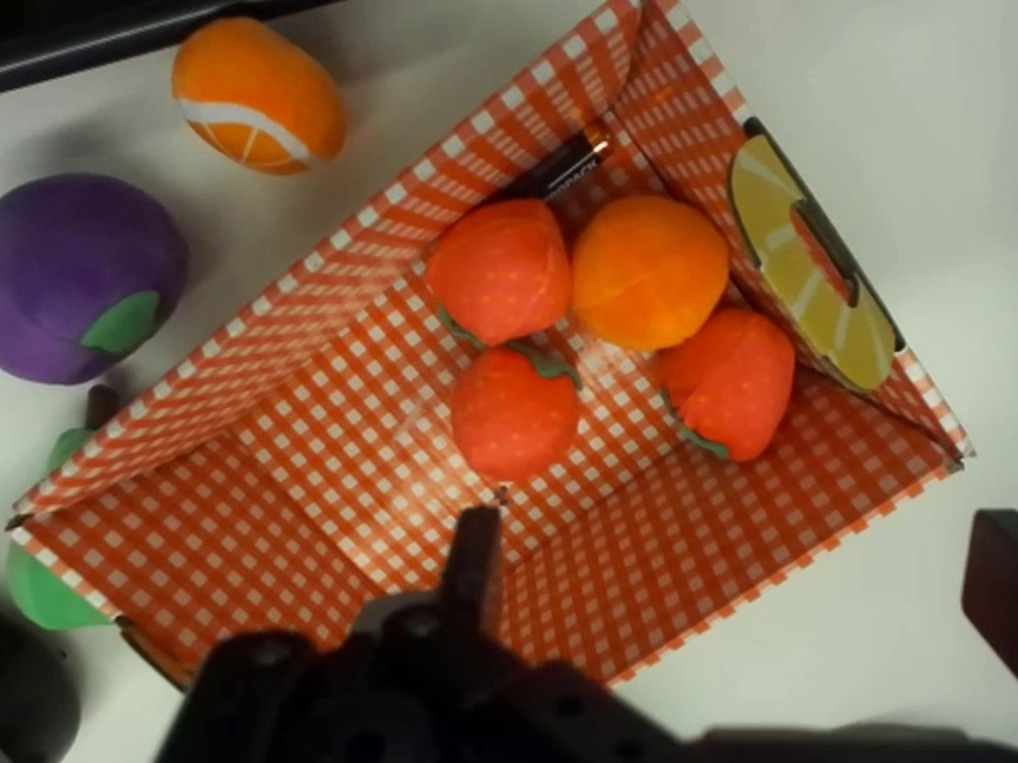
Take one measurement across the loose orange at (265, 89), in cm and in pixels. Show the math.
True size ≈ 4.5 cm
Edges: (223, 155), (295, 44)
Size in pixels = √((295 - 223)² + (155 - 44)²) = 132 px
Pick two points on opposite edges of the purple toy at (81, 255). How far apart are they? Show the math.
True size ≈ 8.0 cm
Edges: (0, 367), (133, 185)
Size in pixels = √((133 - 0)² + (367 - 185)²) = 225 px
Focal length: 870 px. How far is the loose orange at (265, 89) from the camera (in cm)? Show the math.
Depth = focal length · true size / size in pixels = 870 · 4.5 / 132 = 29.7 cm
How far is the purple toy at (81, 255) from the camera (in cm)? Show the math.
Depth = focal length · true size / size in pixels = 870 · 8.0 / 225 = 30.9 cm
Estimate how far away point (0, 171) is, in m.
0.339
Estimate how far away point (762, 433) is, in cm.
32.5
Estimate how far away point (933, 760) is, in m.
0.093
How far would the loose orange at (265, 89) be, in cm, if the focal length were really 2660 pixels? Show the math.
Depth = focal length · true size / size in pixels = 2660 · 4.5 / 132 = 90.7 cm
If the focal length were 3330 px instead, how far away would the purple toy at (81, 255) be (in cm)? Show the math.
Depth = focal length · true size / size in pixels = 3330 · 8.0 / 225 = 118.4 cm
